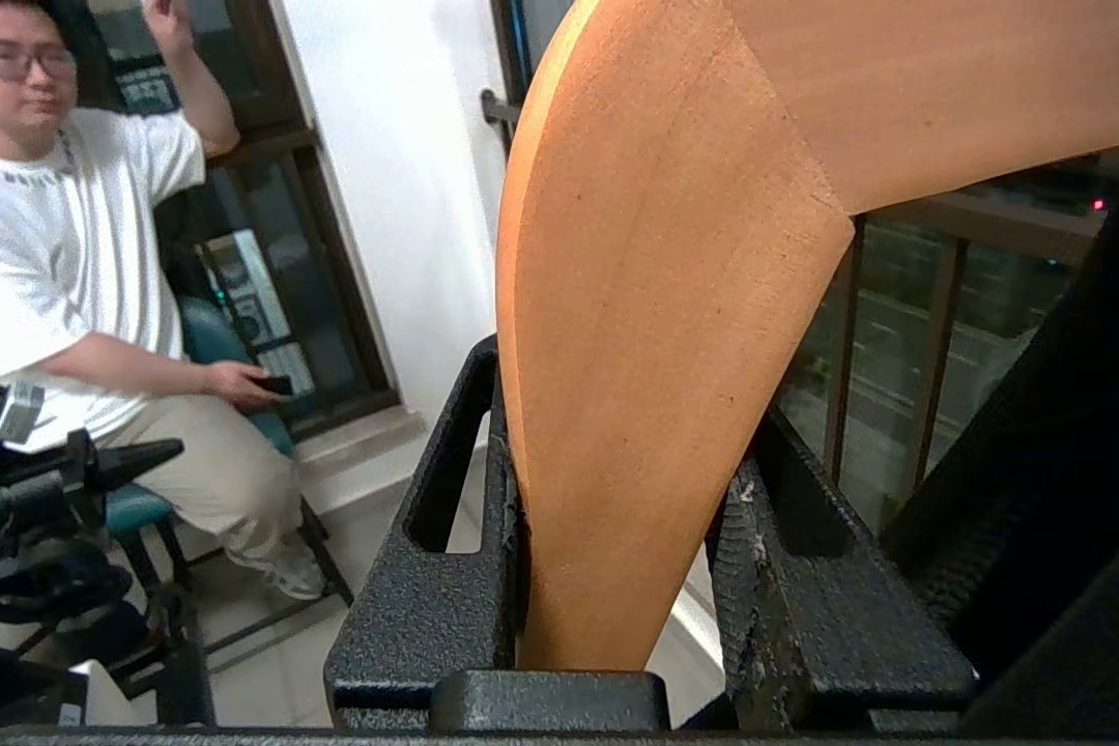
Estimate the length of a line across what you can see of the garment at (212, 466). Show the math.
Physical size: about 35.4 cm
Endpoints: (140, 410), (293, 529)
Size in the image = sqrt((293 - 140)^2 + (529 - 410)^2) = 194 px
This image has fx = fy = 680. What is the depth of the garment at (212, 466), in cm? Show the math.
Depth = focal length * physical size / size in the image = 680 * 35.4 / 194 = 124.1 cm
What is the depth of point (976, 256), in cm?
66.7
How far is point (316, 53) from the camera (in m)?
1.483
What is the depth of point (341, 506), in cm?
200.0
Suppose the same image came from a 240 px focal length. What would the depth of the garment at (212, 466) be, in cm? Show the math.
Depth = focal length * physical size / size in the image = 240 * 35.4 / 194 = 43.8 cm
